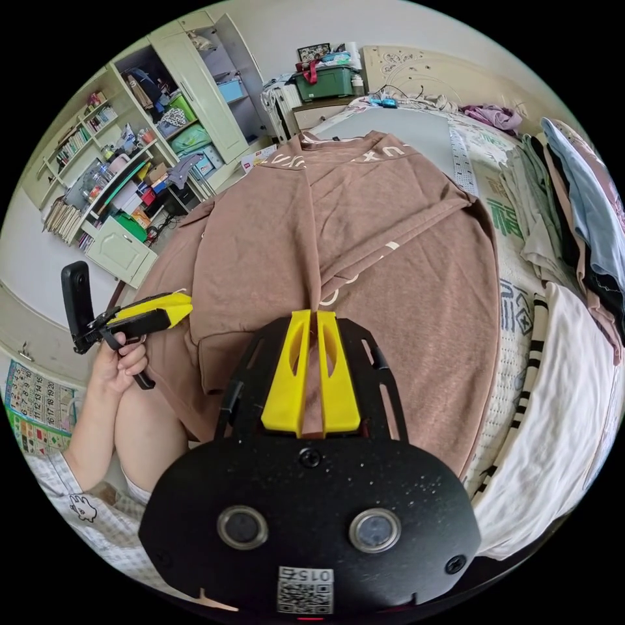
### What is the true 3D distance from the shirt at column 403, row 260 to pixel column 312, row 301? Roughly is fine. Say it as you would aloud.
five inches

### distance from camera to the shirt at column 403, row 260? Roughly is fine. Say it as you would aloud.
eight inches

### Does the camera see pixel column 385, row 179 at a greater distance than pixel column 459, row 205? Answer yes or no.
yes

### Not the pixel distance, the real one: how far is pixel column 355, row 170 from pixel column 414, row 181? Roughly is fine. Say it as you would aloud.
five inches

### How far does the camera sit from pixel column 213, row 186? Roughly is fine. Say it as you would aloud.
sixty-eight inches

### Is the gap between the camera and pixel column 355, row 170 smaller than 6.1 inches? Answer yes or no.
no

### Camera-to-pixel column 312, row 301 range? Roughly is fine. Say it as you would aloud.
eight inches

